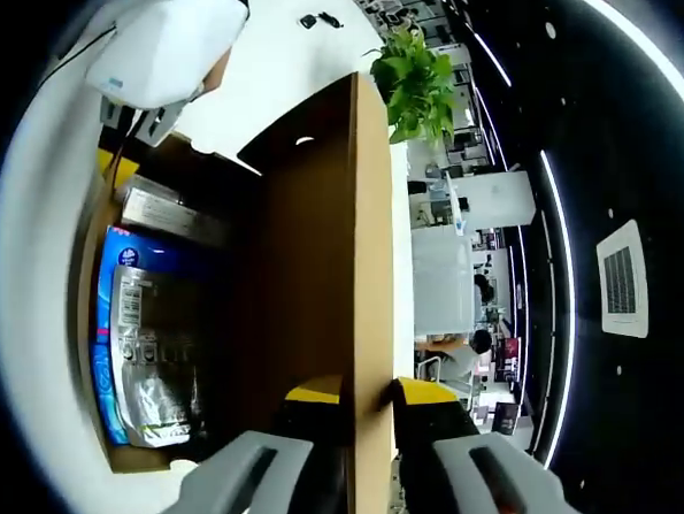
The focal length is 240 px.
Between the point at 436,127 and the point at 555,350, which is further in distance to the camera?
the point at 555,350

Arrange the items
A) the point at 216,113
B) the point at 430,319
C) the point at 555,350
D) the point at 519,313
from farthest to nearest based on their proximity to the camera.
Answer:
the point at 519,313 > the point at 555,350 > the point at 430,319 > the point at 216,113

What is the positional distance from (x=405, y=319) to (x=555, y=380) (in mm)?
4701

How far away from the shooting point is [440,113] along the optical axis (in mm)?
496

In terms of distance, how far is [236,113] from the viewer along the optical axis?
1.028 ft

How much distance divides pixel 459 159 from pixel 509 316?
3.875 metres

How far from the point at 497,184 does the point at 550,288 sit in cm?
251.1

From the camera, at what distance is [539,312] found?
380.2 centimetres

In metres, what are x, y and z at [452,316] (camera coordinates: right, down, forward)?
(0.491, 0.265, 0.984)

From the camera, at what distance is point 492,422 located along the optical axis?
7.464 ft

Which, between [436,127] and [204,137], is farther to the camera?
[436,127]

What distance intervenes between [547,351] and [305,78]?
5508 millimetres

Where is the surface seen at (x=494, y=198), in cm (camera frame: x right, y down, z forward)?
(329.2, -133.1, 443.8)

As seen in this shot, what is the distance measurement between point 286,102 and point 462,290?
3.272ft

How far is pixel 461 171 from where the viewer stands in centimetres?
498.9

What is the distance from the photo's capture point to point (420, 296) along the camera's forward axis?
1.039m

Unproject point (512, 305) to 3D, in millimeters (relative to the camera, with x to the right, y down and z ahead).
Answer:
(3715, 1027, 4312)

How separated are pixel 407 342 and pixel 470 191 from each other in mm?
4999

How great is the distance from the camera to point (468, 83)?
4623mm

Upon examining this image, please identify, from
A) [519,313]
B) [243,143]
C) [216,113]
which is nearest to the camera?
[216,113]

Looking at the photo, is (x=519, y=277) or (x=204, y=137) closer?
(x=204, y=137)

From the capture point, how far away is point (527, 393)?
138.25 inches

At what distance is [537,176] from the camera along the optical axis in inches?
133.83
